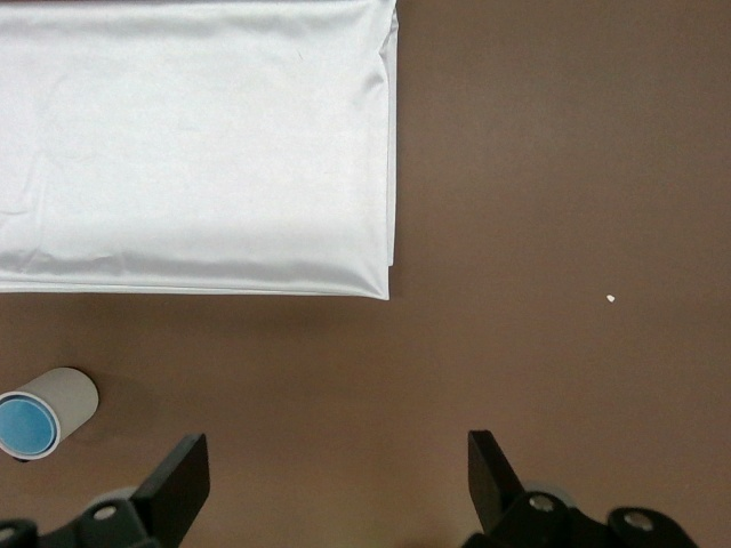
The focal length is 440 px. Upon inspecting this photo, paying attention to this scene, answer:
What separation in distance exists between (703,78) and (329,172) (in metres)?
0.44

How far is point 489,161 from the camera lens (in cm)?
53.0

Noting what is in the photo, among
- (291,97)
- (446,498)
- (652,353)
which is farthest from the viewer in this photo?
(446,498)

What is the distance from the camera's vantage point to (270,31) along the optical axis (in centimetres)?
50.8

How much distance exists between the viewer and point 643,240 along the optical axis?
53.8 cm

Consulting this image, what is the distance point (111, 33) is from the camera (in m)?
0.52

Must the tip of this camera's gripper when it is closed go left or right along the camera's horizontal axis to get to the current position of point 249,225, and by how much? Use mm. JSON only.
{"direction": "left", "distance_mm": 139}

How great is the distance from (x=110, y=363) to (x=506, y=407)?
55.4 centimetres

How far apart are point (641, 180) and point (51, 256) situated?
0.75 metres

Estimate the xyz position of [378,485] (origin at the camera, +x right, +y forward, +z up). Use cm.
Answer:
(1.5, 63.4, -30.3)

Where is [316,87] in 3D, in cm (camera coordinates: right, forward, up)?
(-6.0, 51.8, 22.2)

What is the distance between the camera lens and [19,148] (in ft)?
1.82

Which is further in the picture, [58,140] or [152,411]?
[152,411]

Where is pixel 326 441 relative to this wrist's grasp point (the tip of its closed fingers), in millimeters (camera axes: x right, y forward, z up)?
(-48, 460, -174)

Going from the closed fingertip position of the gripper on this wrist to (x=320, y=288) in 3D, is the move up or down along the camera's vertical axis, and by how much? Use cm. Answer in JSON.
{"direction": "up", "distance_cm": 4.4}

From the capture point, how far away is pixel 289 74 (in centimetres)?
51.7

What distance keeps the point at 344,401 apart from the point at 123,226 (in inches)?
14.59

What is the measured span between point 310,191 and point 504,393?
0.37 meters

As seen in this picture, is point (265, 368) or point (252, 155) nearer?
point (252, 155)

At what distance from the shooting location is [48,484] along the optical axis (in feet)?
2.20

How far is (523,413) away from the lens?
0.60 metres

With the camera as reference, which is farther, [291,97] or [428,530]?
[428,530]

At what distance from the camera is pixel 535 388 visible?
58.8cm

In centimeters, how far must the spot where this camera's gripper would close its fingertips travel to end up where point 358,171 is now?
41.5

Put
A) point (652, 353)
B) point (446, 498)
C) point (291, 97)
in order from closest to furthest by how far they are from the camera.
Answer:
point (291, 97)
point (652, 353)
point (446, 498)

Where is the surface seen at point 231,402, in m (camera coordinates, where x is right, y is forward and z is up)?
(-0.192, 0.620, -0.178)

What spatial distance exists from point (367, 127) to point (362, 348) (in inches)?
11.08
